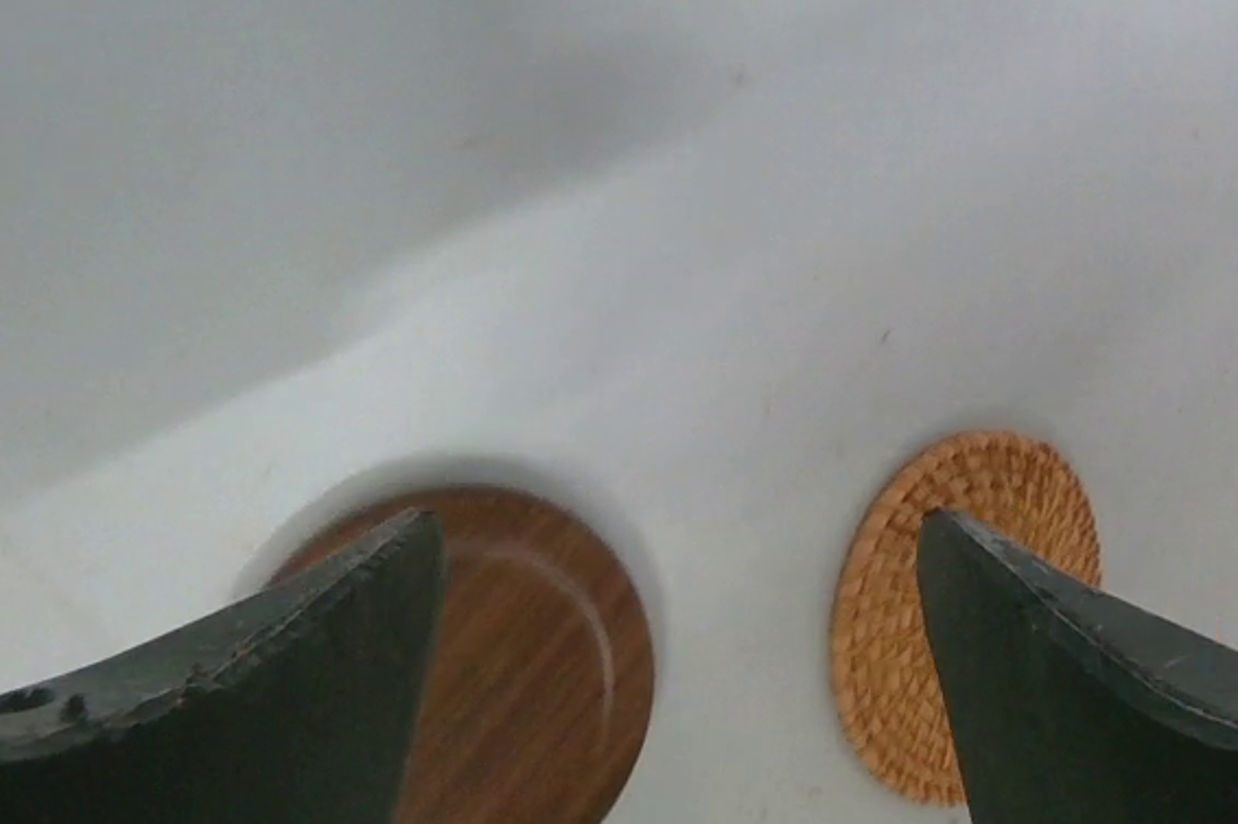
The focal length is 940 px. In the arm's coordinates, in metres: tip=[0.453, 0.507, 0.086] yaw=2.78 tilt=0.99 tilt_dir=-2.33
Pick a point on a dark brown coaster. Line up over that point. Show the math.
Dark brown coaster: at (541, 667)
Going straight down, the gripper lands at: (544, 499)
Error right in the picture ≈ 0.000 m
Error up in the picture ≈ -0.035 m
Picture right, in the arm's axes = (cos(yaw), sin(yaw)) = (cos(2.78), sin(2.78)) = (-0.935, 0.354)
Picture up, in the arm's axes = (-sin(yaw), cos(yaw)) = (-0.354, -0.935)
Move = error right × picture right + error up × picture up = 0.000 × (-0.935, 0.354) + (-0.035) × (-0.354, -0.935) = (0.012, 0.033) m
Goal = tip + move = (0.453, 0.507) + (0.012, 0.033) = (0.465, 0.540) m
Distance to move = √(0.012² + 0.033²) = 0.035 m
Lined up already (within 0.02 m)? 0.035 ≥ 0.02, so no
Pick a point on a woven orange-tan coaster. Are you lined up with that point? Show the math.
Woven orange-tan coaster: at (991, 475)
Going straight down, the gripper lands at: (544, 499)
Error right in the picture ≈ 0.135 m
Error up in the picture ≈ 0.001 m
Picture right, in the arm's axes = (cos(yaw), sin(yaw)) = (cos(2.78), sin(2.78)) = (-0.935, 0.354)
Picture up, in the arm's axes = (-sin(yaw), cos(yaw)) = (-0.354, -0.935)
Move = error right × picture right + error up × picture up = 0.135 × (-0.935, 0.354) + 0.001 × (-0.354, -0.935) = (-0.127, 0.047) m
Goal = tip + move = (0.453, 0.507) + (-0.127, 0.047) = (0.326, 0.554) m
Distance to move = √((-0.127)² + 0.047²) = 0.135 m
Lined up (within 0.02 m)? 0.135 ≥ 0.02, so no
